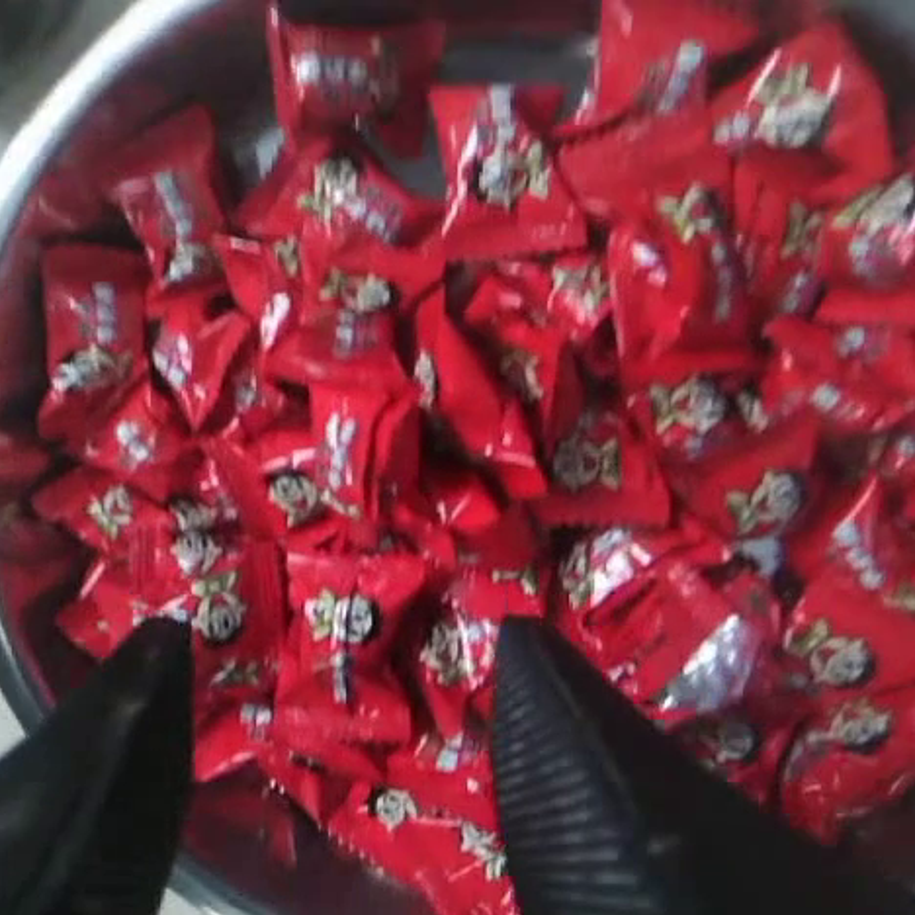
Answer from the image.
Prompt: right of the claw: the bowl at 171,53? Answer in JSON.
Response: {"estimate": false}

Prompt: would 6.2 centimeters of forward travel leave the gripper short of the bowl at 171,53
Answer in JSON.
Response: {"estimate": true}

